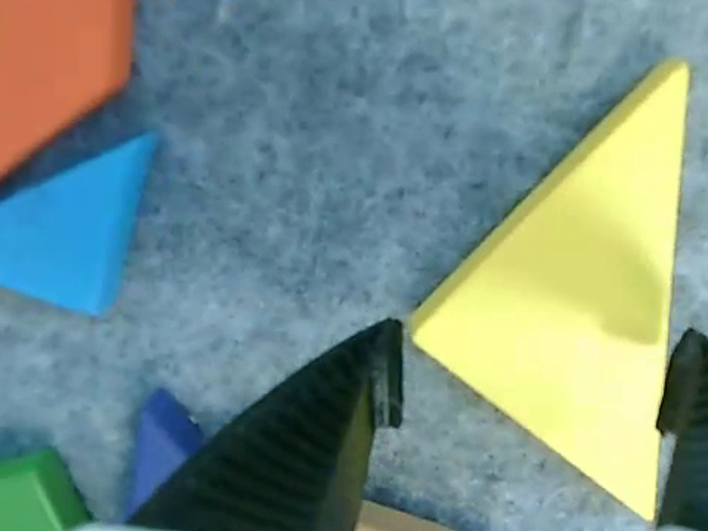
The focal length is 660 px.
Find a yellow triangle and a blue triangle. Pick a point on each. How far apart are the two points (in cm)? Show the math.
Yellow triangle: at (549, 320), depth ≈ 12.6 cm
Blue triangle: at (50, 244), depth ≈ 11.6 cm
Difference across the image ≈ 8.9 cm
Depth difference = 12.6 - 11.6 = 1.0 cm
Distance = sqrt(difference across the image^2 + depth difference^2) = sqrt(8.9^2 + 1.0^2) = 9.0 cm
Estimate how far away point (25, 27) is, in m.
0.105
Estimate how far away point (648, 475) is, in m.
0.137
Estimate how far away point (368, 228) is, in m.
0.126
